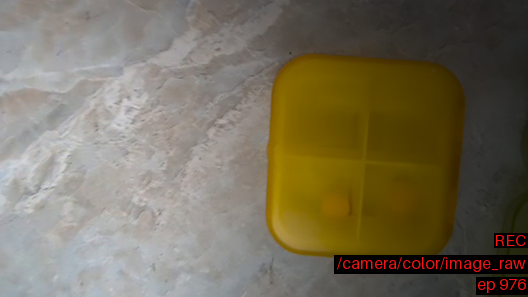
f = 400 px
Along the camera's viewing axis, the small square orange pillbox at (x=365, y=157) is 15.2 cm out.
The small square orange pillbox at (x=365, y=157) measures 7.4 cm across.
